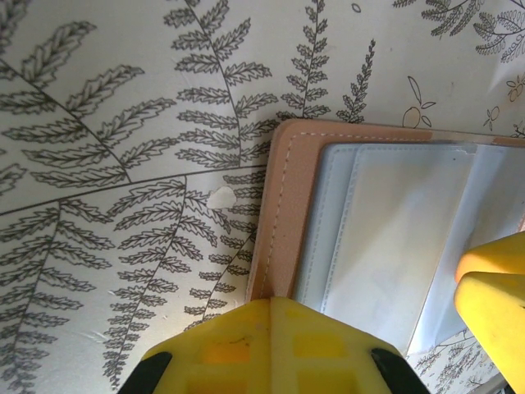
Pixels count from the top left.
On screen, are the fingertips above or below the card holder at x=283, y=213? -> Below
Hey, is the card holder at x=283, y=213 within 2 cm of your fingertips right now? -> No
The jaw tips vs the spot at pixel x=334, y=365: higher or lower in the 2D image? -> Higher
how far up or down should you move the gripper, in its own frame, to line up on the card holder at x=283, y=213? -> 3.1 cm up
